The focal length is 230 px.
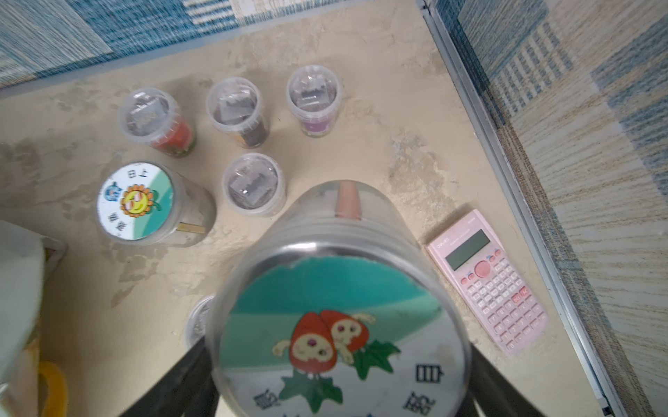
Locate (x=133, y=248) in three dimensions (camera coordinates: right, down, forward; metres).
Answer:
(-0.263, 0.053, 0.313)

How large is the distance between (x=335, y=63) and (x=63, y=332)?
50.3 cm

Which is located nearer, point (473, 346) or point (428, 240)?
point (473, 346)

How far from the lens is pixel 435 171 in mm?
338

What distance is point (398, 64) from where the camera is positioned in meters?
0.377

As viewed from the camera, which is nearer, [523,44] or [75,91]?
[523,44]

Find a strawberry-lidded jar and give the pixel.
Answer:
(324,235)

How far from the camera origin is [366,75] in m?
0.371

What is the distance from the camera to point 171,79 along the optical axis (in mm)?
373

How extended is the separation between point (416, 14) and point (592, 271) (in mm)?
442

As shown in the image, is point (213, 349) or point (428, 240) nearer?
point (213, 349)

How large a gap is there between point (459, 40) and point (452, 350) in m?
0.517

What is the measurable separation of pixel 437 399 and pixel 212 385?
0.076m

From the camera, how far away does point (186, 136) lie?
321 mm

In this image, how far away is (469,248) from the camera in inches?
11.73

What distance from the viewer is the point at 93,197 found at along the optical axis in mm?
330

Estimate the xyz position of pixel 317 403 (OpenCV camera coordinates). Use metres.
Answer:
(-0.004, 0.059, 0.076)

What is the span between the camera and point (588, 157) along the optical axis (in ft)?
0.913
